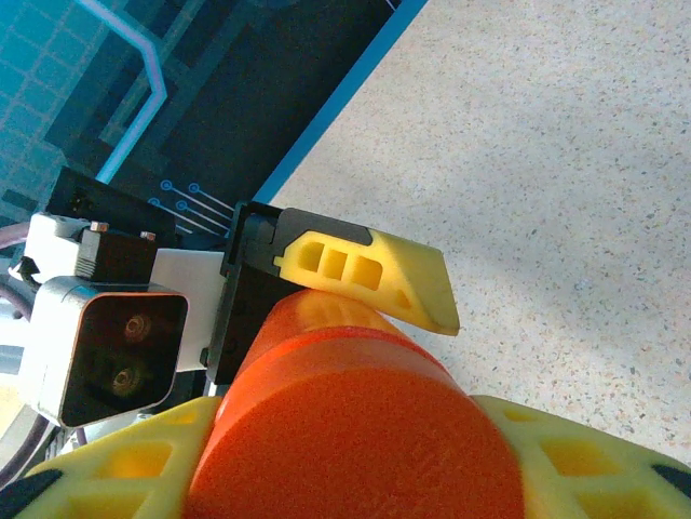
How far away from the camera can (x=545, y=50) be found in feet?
1.45

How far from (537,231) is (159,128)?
1.770 feet

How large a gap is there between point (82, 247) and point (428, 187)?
394mm

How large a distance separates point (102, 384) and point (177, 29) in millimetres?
585

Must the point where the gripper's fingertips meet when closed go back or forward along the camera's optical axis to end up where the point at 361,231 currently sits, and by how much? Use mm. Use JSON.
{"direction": "forward", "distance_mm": 46}

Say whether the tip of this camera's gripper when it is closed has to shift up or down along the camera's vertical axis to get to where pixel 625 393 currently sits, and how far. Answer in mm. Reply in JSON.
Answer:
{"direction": "down", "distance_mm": 53}

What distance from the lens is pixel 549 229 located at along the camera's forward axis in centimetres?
36.5

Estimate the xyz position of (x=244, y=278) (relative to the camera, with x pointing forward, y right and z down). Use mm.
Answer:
(172, -42, 6)

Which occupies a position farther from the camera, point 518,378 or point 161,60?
point 161,60

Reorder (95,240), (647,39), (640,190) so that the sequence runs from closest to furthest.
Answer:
(95,240) < (640,190) < (647,39)

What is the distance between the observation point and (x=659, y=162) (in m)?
0.33

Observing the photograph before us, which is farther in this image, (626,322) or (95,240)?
(626,322)

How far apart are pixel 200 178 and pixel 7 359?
47.5cm

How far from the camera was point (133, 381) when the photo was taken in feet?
0.45

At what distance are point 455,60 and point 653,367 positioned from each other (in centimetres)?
41.8

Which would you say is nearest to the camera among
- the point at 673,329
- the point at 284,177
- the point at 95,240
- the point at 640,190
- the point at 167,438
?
the point at 167,438

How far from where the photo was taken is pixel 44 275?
5.64 inches

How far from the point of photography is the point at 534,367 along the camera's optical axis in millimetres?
329

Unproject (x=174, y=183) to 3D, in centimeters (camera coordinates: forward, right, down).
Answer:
(67.7, -27.8, -12.9)

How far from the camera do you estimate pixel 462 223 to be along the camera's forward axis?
427 millimetres

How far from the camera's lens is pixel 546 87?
42.5 centimetres

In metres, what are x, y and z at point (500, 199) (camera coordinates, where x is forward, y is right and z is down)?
(0.409, 0.149, -0.062)

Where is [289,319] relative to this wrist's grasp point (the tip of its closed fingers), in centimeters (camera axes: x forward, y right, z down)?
(1.4, -1.6, -2.1)

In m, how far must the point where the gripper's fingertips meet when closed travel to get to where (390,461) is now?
0.03

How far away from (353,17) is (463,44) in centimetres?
22.3

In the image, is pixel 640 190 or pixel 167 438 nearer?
pixel 167 438

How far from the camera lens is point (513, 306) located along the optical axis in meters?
0.36
